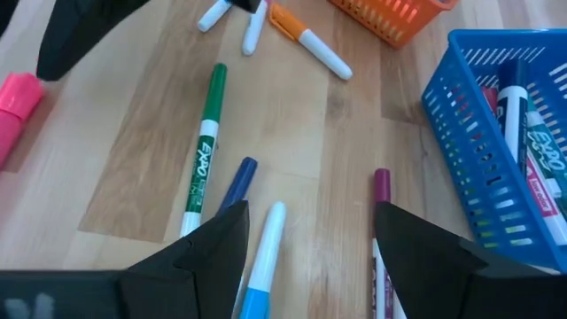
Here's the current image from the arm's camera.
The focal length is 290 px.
**Question:** the 3d offset from hand to the orange marker at (284, 21) in hand frame
Use a full sentence.
**Answer:** The end effector reaches the orange marker at (284, 21) with its fingertips after moving 1.1 centimetres left, 8.0 centimetres up and 15.9 centimetres forward.

**Question:** For a student exercise: find the displacement, in the gripper frame, from the fingertips to the dark-blue-capped marker at (512, 70). Use a full sentence.
**Answer:** To bring the fingertips to the dark-blue-capped marker at (512, 70), the gripper must move 15.4 centimetres right, 4.5 centimetres up and 12.2 centimetres forward.

**Question:** How far to the side of the end effector does the green marker at (213, 105) lie? Use a full sentence.
**Answer:** The sideways correction needed to align the end effector with the green marker at (213, 105) is 5.8 centimetres left.

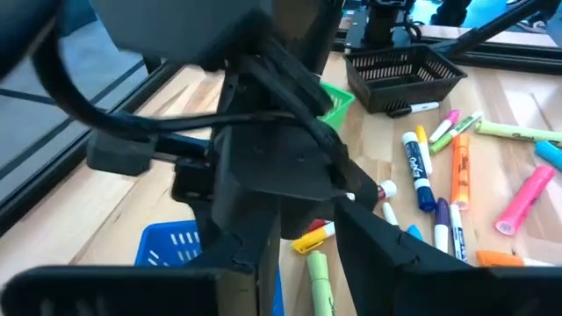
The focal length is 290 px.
**Question:** For a student exercise: find the displacement, in the gripper frame, from the fingertips to the blue basket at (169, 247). Use a full sentence.
**Answer:** To bring the fingertips to the blue basket, the gripper must move 11.6 centimetres left, 10.8 centimetres down and 12.1 centimetres forward.

**Question:** How far to the side of the end effector does the yellow-capped marker at (420, 131) lie? Use a full sentence.
**Answer:** The sideways correction needed to align the end effector with the yellow-capped marker at (420, 131) is 18.1 centimetres right.

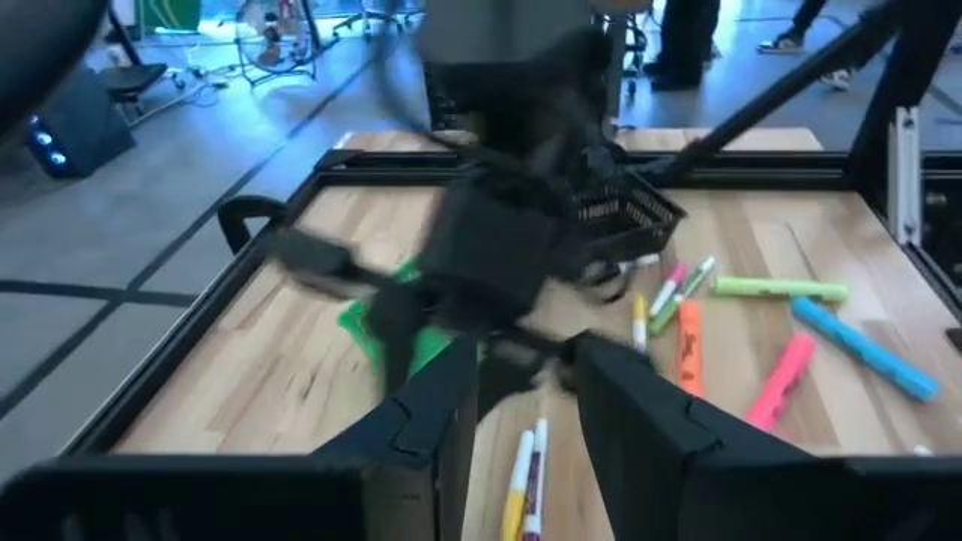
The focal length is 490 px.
**Question:** For a student exercise: find the displacement, in the gripper frame, from the fingertips to the orange marker at (689, 359). Use a full sentence.
**Answer:** To bring the fingertips to the orange marker at (689, 359), the gripper must move 16.1 centimetres right, 15.1 centimetres down and 26.3 centimetres forward.

**Question:** How far to the side of the end effector does the blue marker at (904, 374) lie? Use a full sentence.
**Answer:** The sideways correction needed to align the end effector with the blue marker at (904, 374) is 31.9 centimetres right.

